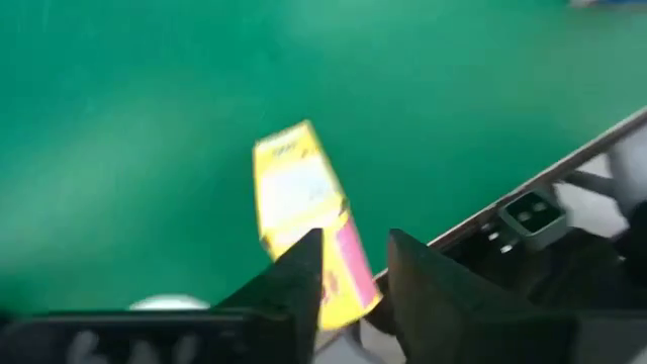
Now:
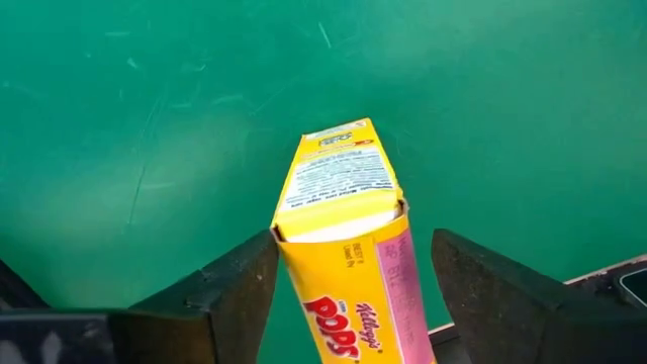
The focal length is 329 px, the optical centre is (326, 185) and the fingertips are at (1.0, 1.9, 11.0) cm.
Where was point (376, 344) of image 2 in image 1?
[340, 293]
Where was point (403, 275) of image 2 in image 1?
[351, 247]
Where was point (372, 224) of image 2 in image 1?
[326, 223]
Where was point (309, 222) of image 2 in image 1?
[288, 225]
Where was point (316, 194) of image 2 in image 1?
[286, 203]
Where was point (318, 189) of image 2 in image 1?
[287, 199]
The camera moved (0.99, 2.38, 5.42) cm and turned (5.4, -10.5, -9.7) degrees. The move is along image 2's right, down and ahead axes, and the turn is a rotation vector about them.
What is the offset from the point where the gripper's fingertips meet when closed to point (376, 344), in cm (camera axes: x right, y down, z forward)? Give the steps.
Match in image 1: (340, 293)
Lens distortion: small
Corrected for the turn = (340, 293) rotated by (-5.4, 10.5, 9.7) degrees = (381, 337)
Parallax in y = 337 − 344 = -7 px, too small to triangulate
Estimated depth ≈ 10.6 cm
Right of the camera = (x − centre x) × depth ÷ focal length = (376 − 326) × 10.6 ÷ 329 = 1.6 cm
Down from the camera = (y − centre y) × depth ÷ focal length = (344 − 185) × 10.6 ÷ 329 = 5.1 cm
From the fingertips = (right, down, depth) − fingertips = (1.6, 5.1, 10.6) − (1.0, 1.9, 11.0) = (0.6, 3.2, -0.4) cm
Would closing now pinch that exact spot? no
